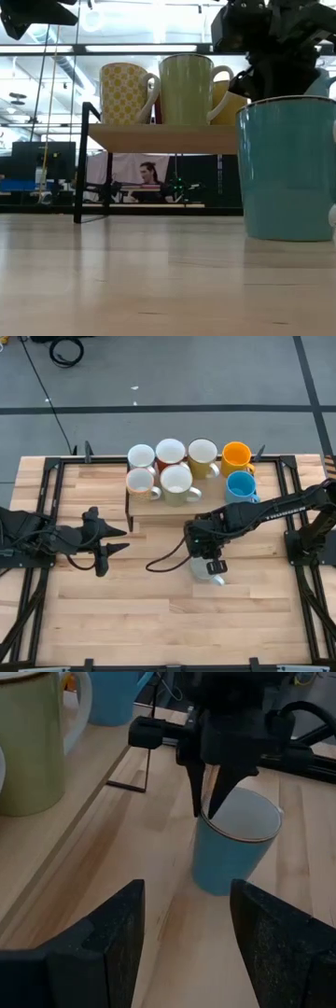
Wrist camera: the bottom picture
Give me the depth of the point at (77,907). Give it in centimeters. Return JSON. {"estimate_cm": 37.6}
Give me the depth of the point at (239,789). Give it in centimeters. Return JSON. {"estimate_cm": 36.7}
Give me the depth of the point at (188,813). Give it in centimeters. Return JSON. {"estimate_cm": 52.5}
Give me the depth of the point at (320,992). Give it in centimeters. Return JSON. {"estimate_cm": 5.6}
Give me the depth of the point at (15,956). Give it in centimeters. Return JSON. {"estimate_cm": 3.5}
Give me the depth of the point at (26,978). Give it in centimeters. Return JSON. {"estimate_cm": 3.4}
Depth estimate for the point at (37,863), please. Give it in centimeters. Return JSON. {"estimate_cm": 23.4}
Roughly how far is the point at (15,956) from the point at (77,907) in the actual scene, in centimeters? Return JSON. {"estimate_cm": 36.2}
